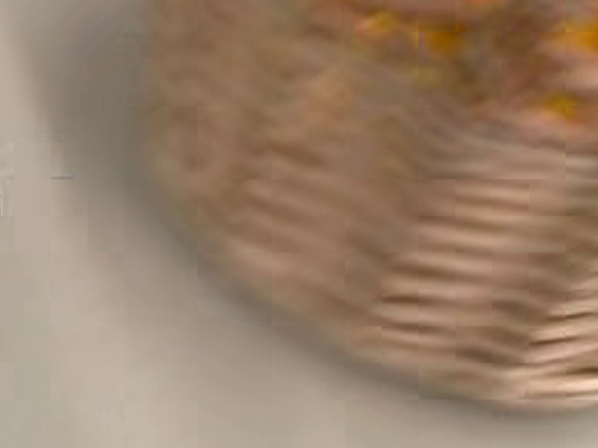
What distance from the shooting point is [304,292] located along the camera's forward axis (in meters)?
0.211

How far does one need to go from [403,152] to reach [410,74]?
0.056 feet

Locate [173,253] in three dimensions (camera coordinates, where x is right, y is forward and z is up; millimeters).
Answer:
(-32, 234, -7)

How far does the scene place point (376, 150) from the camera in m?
0.175

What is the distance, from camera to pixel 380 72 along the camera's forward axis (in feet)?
0.534

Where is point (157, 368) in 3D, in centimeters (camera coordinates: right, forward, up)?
(-3.3, 21.4, -3.3)

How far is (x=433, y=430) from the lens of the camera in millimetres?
222

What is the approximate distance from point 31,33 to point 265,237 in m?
0.116

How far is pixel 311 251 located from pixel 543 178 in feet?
0.194

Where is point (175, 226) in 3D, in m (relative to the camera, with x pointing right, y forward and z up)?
(-0.032, 0.240, 0.000)

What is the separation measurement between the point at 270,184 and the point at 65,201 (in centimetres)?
6.7

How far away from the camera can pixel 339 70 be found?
169mm

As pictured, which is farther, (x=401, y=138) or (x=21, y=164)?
(x=21, y=164)

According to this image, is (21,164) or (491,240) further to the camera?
(21,164)

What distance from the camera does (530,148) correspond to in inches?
6.18

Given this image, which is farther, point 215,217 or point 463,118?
point 215,217

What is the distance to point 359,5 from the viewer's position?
0.160 m

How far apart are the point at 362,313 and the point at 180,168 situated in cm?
5.5

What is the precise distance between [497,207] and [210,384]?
0.083 meters

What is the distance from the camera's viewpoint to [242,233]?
211mm

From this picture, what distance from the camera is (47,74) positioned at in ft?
0.863
